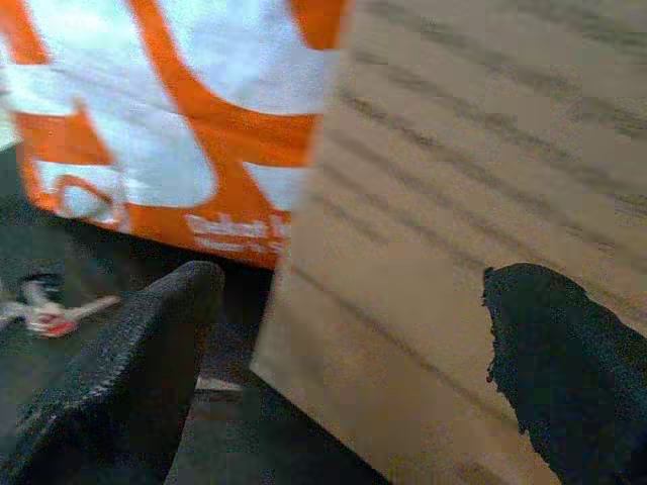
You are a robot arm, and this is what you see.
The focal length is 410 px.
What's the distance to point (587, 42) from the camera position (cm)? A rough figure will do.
9 cm.
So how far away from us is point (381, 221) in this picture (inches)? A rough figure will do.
6 in.
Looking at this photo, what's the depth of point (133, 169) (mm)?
259 mm.
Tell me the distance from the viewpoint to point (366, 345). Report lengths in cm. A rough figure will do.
18 cm.
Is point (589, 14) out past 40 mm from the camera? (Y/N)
Y.
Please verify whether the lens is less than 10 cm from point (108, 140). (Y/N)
N.
